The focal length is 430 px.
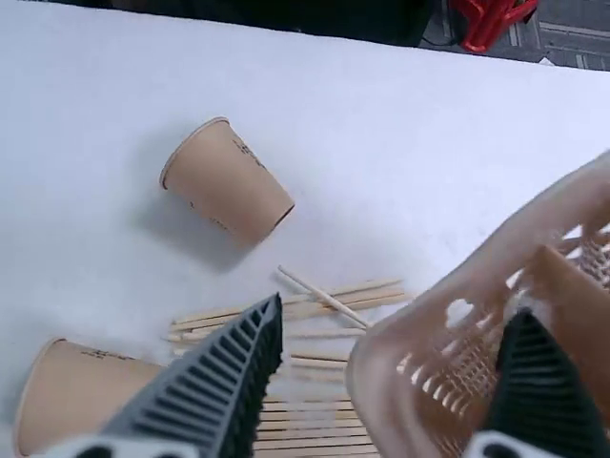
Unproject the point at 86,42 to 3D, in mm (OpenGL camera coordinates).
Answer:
(-207, 178, -408)

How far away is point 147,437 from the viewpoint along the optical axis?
0.258 feet

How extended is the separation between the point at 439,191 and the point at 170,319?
257 millimetres

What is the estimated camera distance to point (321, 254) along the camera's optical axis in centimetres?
36.6

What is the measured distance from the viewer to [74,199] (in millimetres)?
363

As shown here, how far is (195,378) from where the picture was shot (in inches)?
3.68

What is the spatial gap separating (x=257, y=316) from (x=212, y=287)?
243 millimetres

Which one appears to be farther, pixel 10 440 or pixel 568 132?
pixel 568 132

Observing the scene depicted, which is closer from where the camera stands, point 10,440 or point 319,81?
point 10,440

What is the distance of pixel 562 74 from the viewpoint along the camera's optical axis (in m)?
0.447

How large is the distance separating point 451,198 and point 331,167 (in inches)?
4.42

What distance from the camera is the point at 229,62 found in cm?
41.4

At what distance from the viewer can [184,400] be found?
88 mm

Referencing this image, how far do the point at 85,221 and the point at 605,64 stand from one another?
179.6 cm

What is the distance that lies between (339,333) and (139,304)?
0.161 m

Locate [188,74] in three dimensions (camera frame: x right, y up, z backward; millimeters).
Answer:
(-110, 147, -406)

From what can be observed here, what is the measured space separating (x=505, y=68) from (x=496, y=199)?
14.9cm

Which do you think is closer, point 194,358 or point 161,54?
point 194,358

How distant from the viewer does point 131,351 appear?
0.331 metres

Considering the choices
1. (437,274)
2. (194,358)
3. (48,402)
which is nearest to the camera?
(194,358)

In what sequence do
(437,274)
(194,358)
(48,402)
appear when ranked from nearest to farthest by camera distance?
(194,358)
(48,402)
(437,274)

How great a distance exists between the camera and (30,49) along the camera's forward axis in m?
0.401

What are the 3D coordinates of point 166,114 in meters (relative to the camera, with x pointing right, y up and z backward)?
(-0.127, 0.107, -0.393)
